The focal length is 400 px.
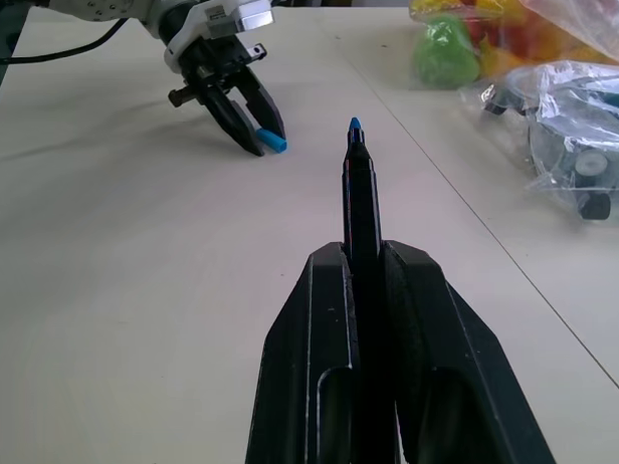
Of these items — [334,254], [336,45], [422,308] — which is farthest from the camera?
[336,45]

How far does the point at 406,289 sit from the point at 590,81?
448 millimetres

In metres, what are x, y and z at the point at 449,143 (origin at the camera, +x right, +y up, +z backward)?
(0.147, 0.093, -0.414)

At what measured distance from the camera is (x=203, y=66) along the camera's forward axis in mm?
341

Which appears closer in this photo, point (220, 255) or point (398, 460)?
point (398, 460)

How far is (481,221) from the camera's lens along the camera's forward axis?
334 mm

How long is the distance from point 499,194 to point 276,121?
0.714 feet

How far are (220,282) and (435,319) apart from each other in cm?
21.9

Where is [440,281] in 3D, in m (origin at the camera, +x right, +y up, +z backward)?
(0.023, -0.009, -0.071)

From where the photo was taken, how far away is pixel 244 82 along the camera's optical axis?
37.2cm

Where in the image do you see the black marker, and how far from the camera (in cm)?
[361,209], 9.7 cm

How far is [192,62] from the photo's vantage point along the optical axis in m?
0.34

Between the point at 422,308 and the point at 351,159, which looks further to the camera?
the point at 351,159

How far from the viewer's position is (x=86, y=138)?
1.196 feet

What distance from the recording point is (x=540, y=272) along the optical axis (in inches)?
11.73

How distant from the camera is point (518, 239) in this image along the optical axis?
1.057 ft

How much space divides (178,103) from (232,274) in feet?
0.65

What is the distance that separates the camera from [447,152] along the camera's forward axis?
40.2 centimetres
